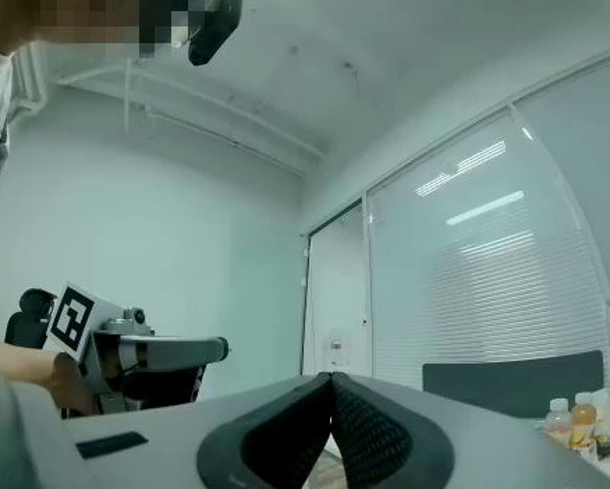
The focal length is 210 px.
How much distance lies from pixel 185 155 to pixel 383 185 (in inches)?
85.04

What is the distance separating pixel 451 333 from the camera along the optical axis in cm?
82.6

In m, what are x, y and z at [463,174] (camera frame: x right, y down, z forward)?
(0.922, -0.442, 1.037)

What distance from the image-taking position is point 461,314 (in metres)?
0.818

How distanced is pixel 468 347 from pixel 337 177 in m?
2.009

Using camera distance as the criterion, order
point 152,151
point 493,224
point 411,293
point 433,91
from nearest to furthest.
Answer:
point 493,224
point 411,293
point 433,91
point 152,151

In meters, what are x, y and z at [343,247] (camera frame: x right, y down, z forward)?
(0.391, 0.026, 2.135)

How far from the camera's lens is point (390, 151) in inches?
65.59

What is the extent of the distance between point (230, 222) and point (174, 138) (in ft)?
4.204

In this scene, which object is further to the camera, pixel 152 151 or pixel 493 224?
pixel 152 151

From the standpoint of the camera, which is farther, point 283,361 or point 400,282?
point 283,361

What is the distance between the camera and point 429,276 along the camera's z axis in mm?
1044

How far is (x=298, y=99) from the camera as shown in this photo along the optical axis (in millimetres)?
2312

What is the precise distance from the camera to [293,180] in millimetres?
2886

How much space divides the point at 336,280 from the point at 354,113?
2.016m

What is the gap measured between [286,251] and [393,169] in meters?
1.393

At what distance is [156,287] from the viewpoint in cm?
165.4

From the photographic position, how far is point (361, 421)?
6.5 centimetres

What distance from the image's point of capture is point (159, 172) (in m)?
2.028

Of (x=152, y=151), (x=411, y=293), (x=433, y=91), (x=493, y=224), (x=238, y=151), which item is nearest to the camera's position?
(x=493, y=224)

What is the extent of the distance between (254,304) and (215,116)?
2.284 meters

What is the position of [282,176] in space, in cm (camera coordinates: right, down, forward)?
(-31.4, -91.6, 281.3)

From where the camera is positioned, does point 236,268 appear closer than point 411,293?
No
